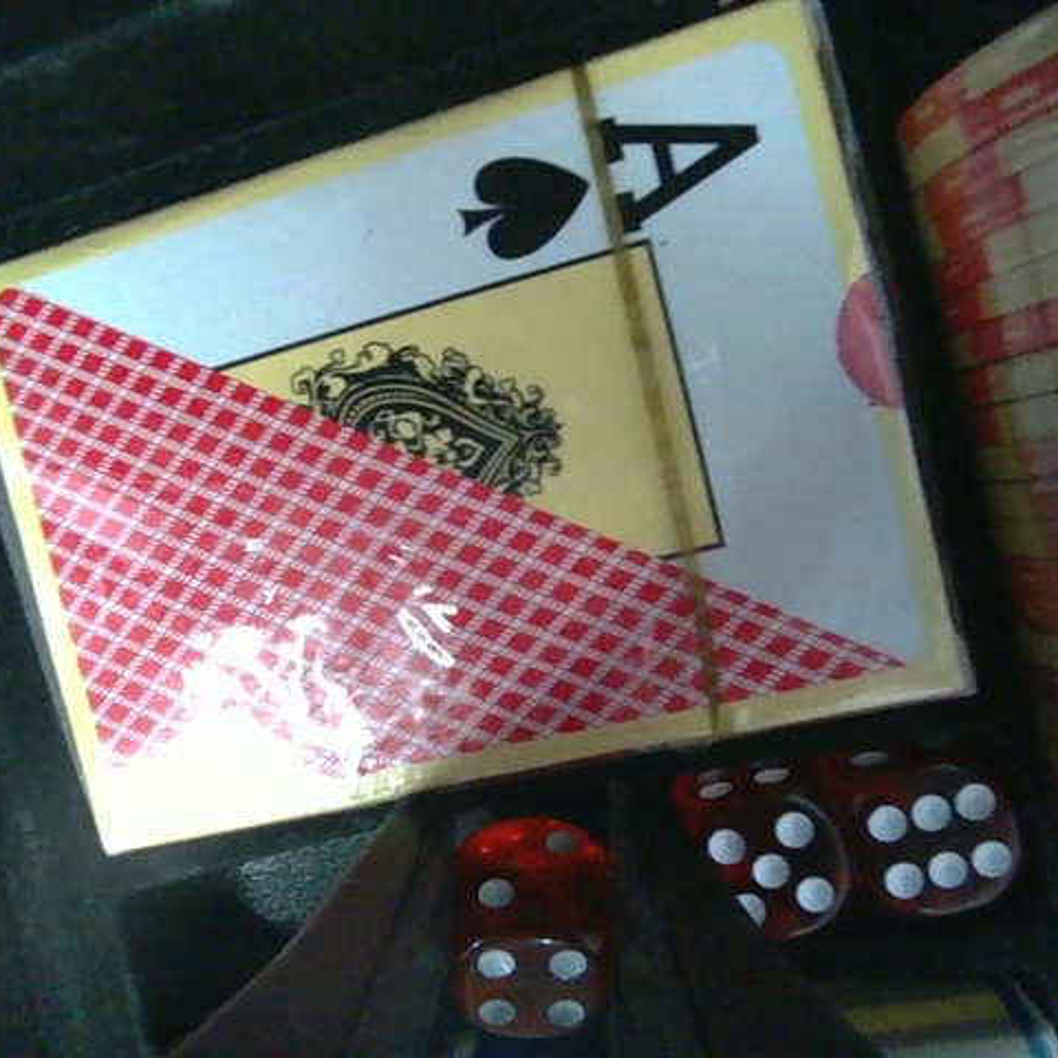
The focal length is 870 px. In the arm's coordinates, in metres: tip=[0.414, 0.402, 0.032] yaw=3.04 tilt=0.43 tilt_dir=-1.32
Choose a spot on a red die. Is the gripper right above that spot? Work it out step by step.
Red die: at (534, 882)
Where the gripper would land: (528, 833)
Gap right in the picture ≈ 0.001 m
Gap up in the picture ≈ -0.002 m
Picture right, in the arm's axes = (cos(yaw), sin(yaw)) = (cos(3.04), sin(3.04)) = (-0.995, 0.101)
Picture up, in the arm's axes = (-sin(yaw), cos(yaw)) = (-0.101, -0.995)
Move = gap right · picture right + gap up · picture up = 0.001 · (-0.995, 0.101) + (-0.002) · (-0.101, -0.995) = (-0.001, 0.002) m
Goal = tip + move = (0.414, 0.402) + (-0.001, 0.002) = (0.413, 0.404) m
Distance to move = √((-0.001)² + 0.002²) = 0.002 m
Lined up (within 0.02 m)? 0.002 < 0.02, so yes
